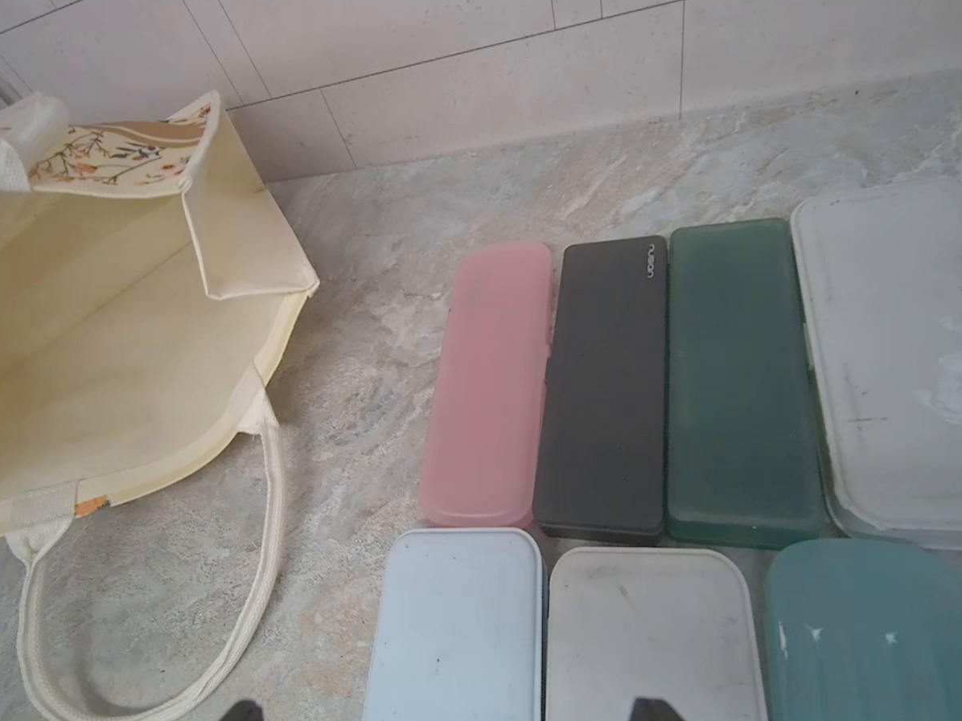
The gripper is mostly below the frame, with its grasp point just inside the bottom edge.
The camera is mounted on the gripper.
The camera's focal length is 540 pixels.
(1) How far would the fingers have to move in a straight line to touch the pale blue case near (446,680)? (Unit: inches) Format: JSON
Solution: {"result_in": 7.5}
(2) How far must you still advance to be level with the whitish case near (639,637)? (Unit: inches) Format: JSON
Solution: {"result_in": 4.7}
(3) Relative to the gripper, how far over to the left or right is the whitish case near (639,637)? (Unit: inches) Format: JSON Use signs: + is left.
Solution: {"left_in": -3.5}
